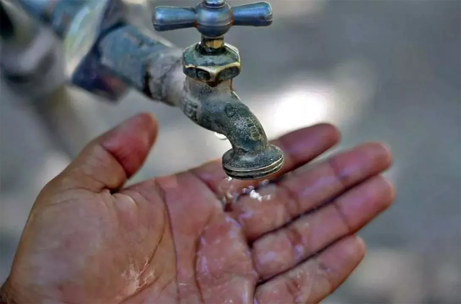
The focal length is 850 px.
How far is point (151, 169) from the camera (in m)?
0.56
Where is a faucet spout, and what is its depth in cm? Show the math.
Location: (234, 128)
Opposite edges: (189, 77), (271, 174)
Apparent size = √((271 - 189)² + (174 - 77)²) = 127 px
True size ≈ 5.6 cm
Distance from the camera = focal length · true size / apparent size = 850 · 5.6 / 127 = 37.5 cm
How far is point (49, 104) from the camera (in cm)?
53.3
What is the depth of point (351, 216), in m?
0.48
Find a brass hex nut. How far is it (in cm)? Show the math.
Location: (211, 64)
Opposite edges: (183, 63), (241, 65)
Apparent size = √((241 - 183)² + (65 - 63)²) = 58 px
True size ≈ 2.5 cm
Distance from the camera = focal length · true size / apparent size = 850 · 2.5 / 58 = 36.6 cm
